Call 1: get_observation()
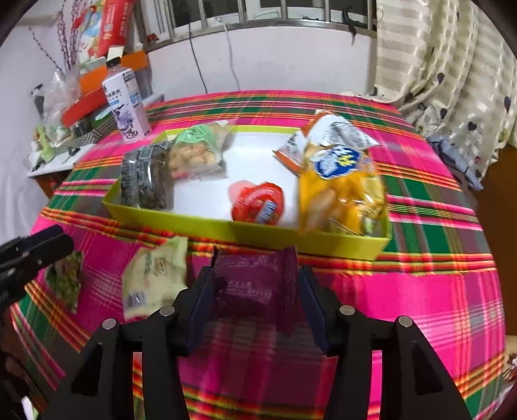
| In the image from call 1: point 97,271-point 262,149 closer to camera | point 97,271 |
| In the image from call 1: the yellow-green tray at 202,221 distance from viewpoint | 6 in |
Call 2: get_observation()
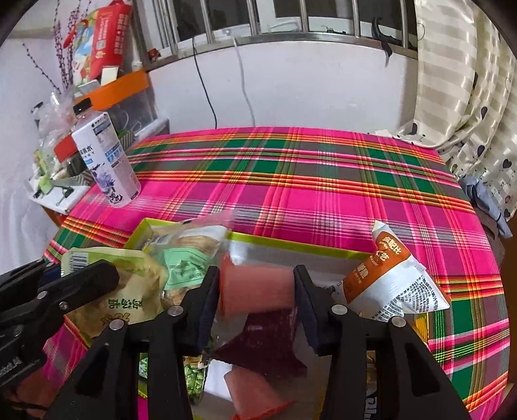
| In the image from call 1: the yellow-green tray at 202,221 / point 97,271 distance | 5 in |
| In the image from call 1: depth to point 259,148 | 10 in |
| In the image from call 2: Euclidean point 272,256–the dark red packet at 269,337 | 3 in |
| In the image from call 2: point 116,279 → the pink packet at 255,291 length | 3 in |
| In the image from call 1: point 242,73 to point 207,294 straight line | 29 in |
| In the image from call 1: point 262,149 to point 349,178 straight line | 6 in |
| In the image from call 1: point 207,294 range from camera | 3 in |
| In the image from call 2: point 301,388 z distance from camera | 4 in |
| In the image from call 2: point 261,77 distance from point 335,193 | 18 in |
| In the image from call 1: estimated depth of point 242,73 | 24 in |
